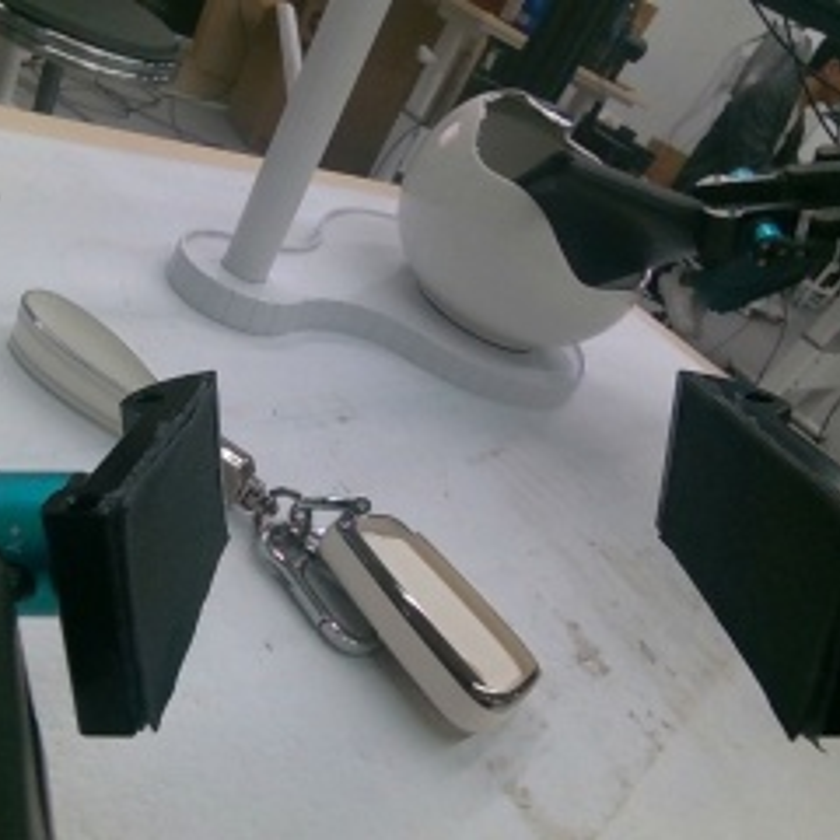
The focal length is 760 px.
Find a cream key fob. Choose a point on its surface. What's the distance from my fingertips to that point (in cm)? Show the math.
Where the fingertips would meet: at (443, 470), depth ≈ 11.4 cm
Cream key fob: at (463, 656), depth ≈ 19.3 cm
Ahead = object depth − fingertip depth = 19.3 − 11.4 = 7.9 cm
Right of the fingertips ≈ 1.2 cm
Down from the fingertips ≈ 5.3 cm
Distance = √(ahead² + right² + down²) = √(7.9² + 1.2² + 5.3²) = 9.6 cm
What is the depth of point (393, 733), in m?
0.188
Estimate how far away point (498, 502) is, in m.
0.298
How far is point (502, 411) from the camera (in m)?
0.364
